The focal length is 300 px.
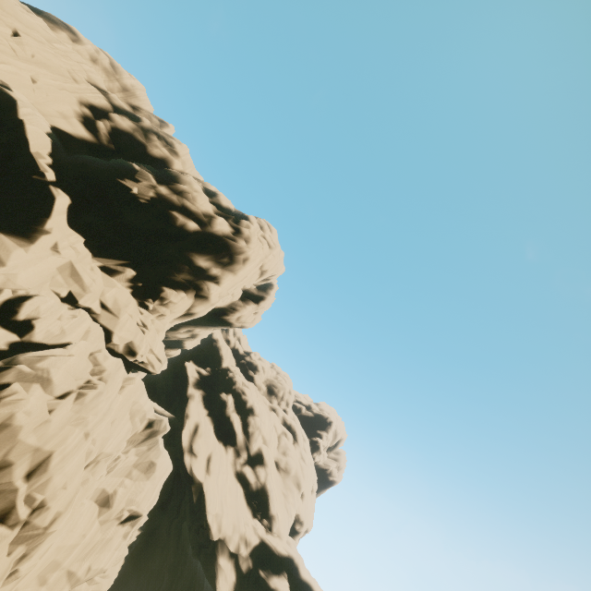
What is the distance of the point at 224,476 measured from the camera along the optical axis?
95.3 ft

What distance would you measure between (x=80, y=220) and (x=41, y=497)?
14313 millimetres

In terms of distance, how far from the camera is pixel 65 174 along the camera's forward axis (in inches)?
697

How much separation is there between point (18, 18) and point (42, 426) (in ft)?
93.1

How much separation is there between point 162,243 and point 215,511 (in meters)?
22.5

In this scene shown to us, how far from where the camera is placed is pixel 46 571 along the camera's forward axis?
15.1m

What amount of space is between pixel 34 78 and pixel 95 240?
520 inches

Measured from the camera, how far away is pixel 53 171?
16.8 metres

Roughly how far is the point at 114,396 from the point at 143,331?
4.95m

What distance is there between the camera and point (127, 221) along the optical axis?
1998cm

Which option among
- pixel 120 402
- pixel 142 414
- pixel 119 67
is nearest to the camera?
pixel 120 402

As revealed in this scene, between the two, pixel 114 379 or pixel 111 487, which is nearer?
pixel 114 379

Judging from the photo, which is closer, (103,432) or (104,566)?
(103,432)

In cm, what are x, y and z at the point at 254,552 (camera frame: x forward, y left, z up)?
(2595, 361, -2259)

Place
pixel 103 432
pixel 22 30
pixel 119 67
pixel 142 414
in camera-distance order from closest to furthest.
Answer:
pixel 103 432, pixel 142 414, pixel 22 30, pixel 119 67

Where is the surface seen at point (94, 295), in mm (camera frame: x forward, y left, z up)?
(16141, 10971, -25)

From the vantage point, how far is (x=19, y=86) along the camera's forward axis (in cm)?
1927

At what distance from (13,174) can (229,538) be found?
1175 inches

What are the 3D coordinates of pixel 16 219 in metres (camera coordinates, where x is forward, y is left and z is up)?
(14.63, 13.83, 3.77)

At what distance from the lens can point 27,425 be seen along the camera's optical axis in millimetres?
10727

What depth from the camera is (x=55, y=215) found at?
622 inches

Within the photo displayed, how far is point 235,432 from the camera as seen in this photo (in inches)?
1356

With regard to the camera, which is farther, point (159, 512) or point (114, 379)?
point (159, 512)
